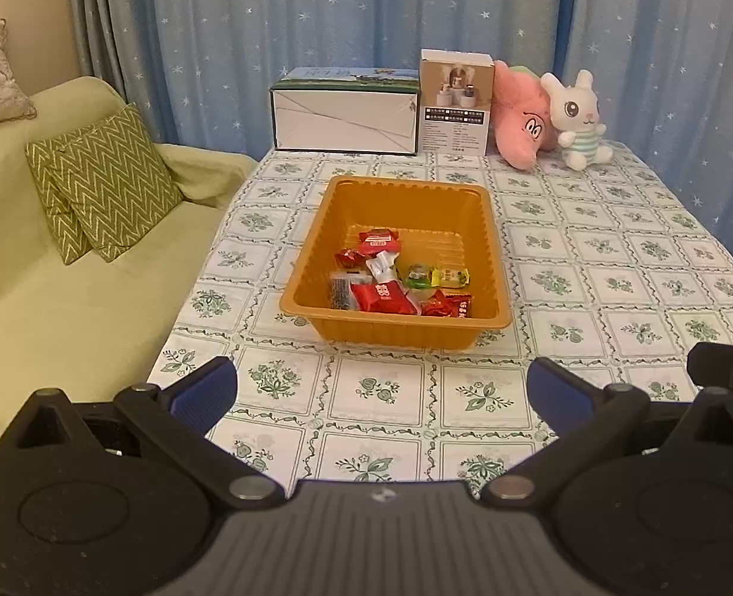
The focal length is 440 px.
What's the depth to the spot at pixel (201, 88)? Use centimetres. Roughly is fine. About 126 centimetres
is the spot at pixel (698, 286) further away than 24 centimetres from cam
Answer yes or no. Yes
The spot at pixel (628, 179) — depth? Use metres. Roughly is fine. About 0.75 metres
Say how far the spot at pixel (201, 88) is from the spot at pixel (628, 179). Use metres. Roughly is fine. About 1.27 metres
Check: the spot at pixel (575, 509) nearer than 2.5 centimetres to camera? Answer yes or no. No
